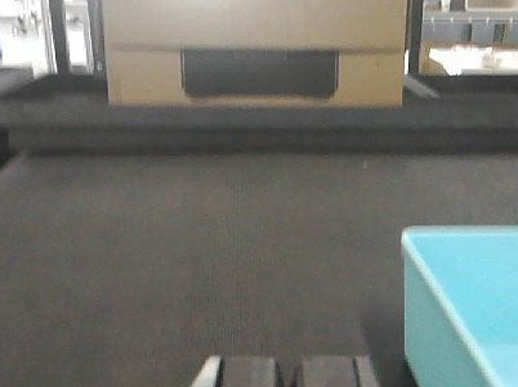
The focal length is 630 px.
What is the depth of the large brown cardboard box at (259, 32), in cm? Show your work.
Actual size ≈ 45.8 cm
Endpoints: (105, 30), (405, 35)
Size in pixels = sqrt((405 - 105)^2 + (35 - 30)^2) = 300 px
Distance from the camera = focal length * actual size / size in pixels = 630 * 45.8 / 300 = 96.2 cm
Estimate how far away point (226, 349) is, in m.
0.494
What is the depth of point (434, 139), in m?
1.020
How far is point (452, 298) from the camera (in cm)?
47.6
